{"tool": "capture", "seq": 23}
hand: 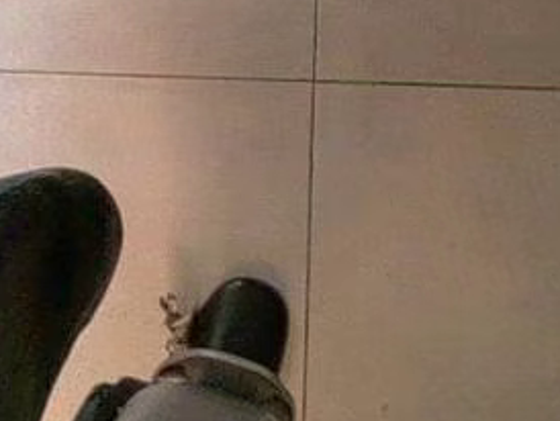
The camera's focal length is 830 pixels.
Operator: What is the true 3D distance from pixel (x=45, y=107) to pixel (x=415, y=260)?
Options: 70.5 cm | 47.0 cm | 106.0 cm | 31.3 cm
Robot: 31.3 cm
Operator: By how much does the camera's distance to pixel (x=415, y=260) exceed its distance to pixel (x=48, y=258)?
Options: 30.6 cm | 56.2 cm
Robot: 56.2 cm
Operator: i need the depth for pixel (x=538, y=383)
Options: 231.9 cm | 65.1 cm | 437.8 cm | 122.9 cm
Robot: 65.1 cm
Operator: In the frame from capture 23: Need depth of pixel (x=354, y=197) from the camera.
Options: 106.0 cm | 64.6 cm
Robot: 64.6 cm
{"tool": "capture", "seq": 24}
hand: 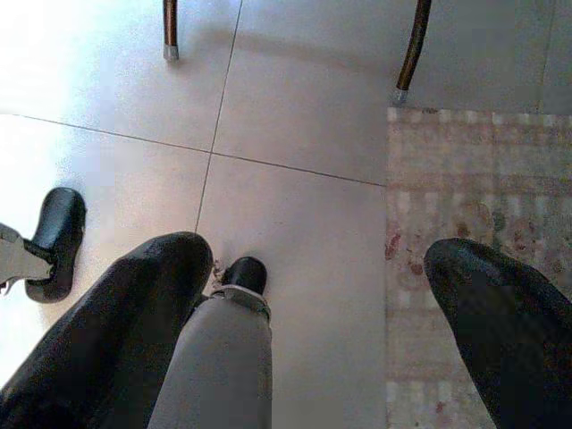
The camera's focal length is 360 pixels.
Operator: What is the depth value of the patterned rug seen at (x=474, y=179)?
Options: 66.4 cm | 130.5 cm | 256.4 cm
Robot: 66.4 cm
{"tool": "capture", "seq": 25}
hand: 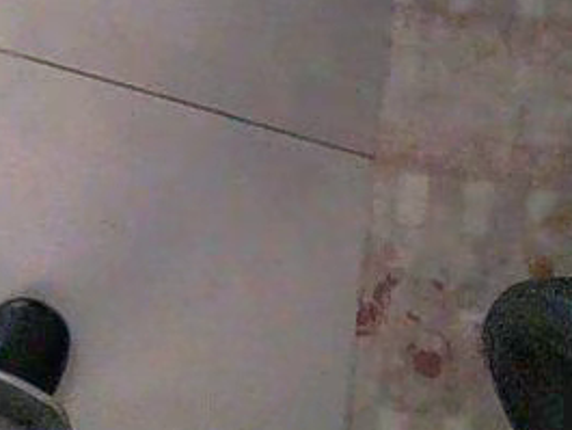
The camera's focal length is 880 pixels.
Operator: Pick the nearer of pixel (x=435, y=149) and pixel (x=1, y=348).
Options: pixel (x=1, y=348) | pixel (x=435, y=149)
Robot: pixel (x=1, y=348)
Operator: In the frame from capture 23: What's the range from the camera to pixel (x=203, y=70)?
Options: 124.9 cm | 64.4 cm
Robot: 64.4 cm
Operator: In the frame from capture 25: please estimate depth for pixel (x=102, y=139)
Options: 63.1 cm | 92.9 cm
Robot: 63.1 cm
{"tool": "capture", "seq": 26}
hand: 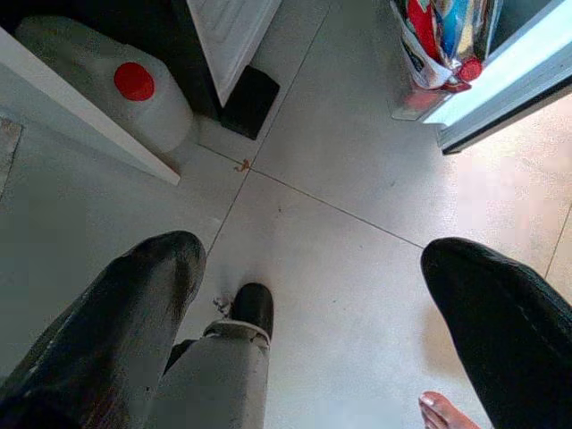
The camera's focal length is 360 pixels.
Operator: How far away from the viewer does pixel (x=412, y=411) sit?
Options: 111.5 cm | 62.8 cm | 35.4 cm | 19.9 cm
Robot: 62.8 cm
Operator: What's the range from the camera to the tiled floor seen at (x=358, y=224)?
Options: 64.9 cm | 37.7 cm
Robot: 64.9 cm
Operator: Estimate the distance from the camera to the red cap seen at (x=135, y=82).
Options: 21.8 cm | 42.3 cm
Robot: 42.3 cm
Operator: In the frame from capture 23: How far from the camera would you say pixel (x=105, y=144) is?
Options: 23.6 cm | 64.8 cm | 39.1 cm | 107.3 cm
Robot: 64.8 cm
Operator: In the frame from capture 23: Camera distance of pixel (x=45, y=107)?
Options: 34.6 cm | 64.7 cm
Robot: 64.7 cm
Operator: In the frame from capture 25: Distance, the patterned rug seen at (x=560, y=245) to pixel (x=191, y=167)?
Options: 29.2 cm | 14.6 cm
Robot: 29.2 cm
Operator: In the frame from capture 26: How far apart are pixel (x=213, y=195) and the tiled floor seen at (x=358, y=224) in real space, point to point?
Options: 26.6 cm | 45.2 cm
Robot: 26.6 cm
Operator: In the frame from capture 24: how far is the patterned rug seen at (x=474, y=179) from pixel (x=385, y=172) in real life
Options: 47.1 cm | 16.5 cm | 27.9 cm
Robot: 16.5 cm
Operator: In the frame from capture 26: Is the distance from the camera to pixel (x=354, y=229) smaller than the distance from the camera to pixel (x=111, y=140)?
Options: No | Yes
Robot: No
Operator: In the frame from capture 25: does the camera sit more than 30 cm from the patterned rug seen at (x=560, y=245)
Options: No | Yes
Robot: Yes
